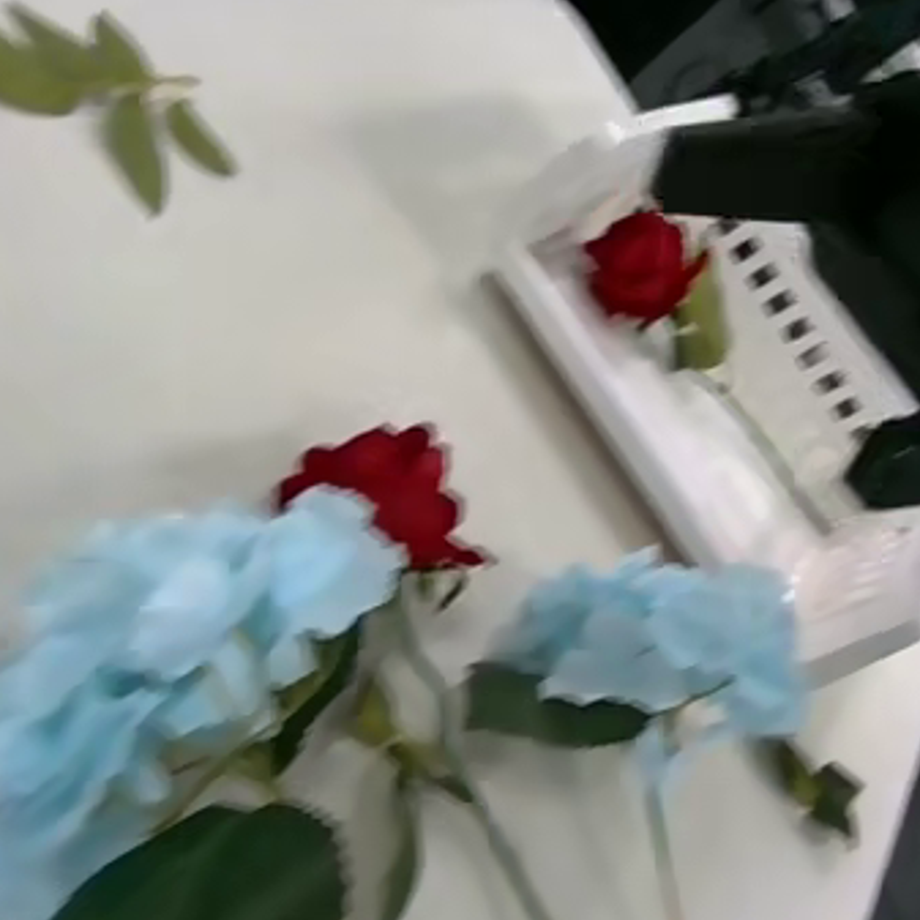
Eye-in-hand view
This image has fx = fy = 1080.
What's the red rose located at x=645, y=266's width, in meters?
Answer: About 0.070 m
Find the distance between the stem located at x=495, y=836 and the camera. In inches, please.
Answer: About 19.0 in
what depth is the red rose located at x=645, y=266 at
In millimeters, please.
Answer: About 727 mm
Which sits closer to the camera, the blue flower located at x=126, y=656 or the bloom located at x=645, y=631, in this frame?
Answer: The blue flower
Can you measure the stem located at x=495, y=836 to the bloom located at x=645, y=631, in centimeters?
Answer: About 11.5 cm
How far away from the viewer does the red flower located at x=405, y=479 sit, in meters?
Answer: About 0.455 m
